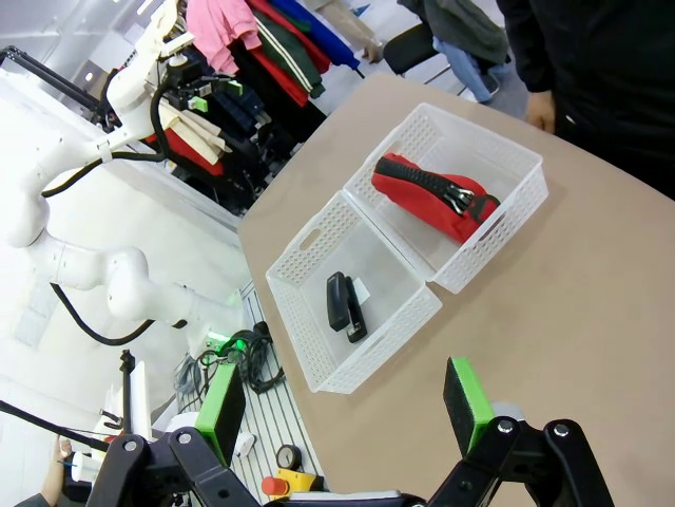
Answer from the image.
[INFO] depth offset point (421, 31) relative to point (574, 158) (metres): 1.50
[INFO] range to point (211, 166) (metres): 2.02
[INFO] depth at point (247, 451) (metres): 0.82
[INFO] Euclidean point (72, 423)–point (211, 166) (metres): 2.09
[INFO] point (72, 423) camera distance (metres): 2.12
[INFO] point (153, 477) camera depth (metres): 0.08
